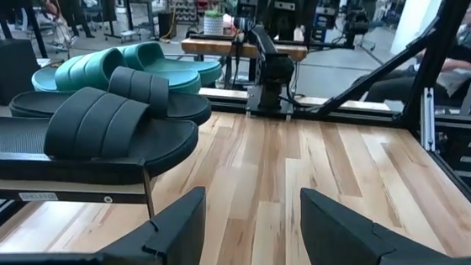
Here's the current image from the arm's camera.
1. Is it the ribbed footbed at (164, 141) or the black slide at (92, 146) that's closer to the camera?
Looks like the black slide.
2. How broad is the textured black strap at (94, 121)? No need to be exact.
I'd say 7 centimetres.
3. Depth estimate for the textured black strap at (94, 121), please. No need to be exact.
Maybe 24 centimetres.
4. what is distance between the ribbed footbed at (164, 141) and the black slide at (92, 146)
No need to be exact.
My estimate is 7 centimetres.
